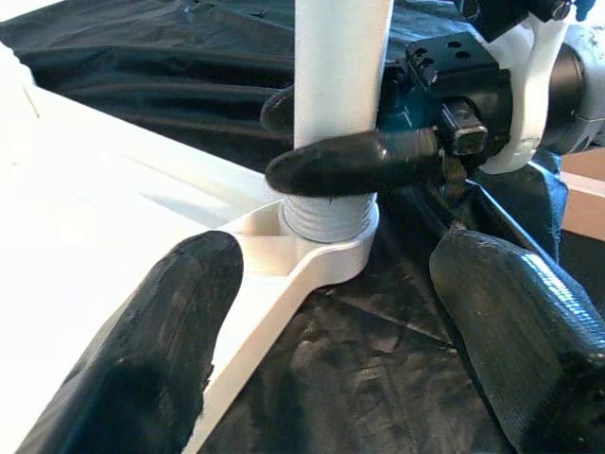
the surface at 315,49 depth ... 0.149 m
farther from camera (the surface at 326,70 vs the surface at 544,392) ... The surface at 326,70
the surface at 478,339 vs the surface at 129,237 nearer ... The surface at 478,339
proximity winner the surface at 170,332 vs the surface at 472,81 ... The surface at 170,332
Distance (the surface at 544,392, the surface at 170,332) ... 0.060 m
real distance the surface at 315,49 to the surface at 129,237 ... 0.150 m
